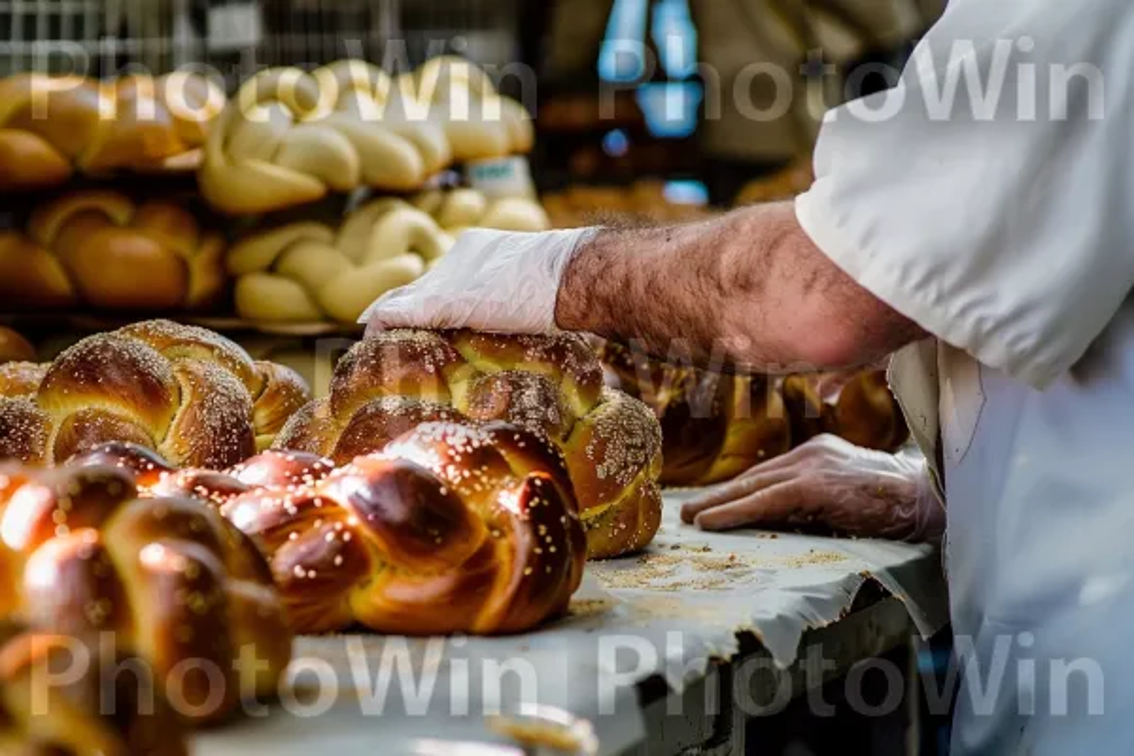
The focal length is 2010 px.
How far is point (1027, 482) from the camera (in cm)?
120.2
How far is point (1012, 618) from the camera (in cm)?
121.0
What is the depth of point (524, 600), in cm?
105.0
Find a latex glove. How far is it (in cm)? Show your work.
Pixel: (828, 494)
Edges: (683, 507), (934, 494)
Span in pixels = √((934 - 683)² + (507 - 494)²) = 251 px
Physical span ≈ 18.0 cm
Distance = focal length × physical span / span in pixels = 2010 × 18.0 / 251 = 144.1 cm
